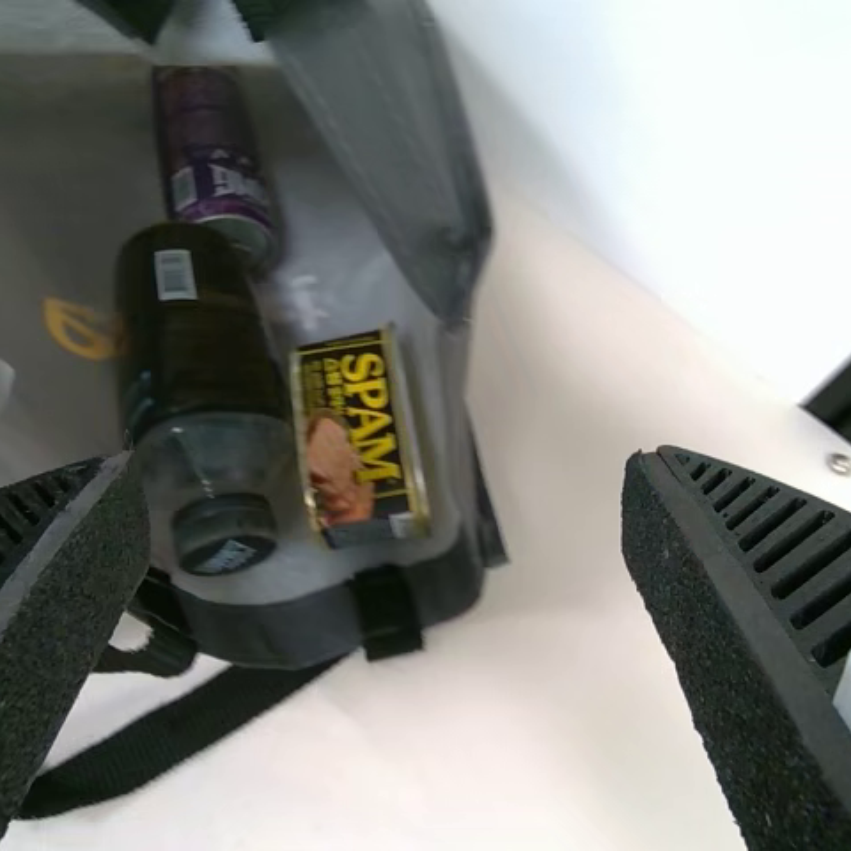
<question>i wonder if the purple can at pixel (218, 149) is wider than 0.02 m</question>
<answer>Yes</answer>
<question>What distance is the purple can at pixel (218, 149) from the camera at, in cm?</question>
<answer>The camera is 35.6 cm from the purple can at pixel (218, 149).</answer>
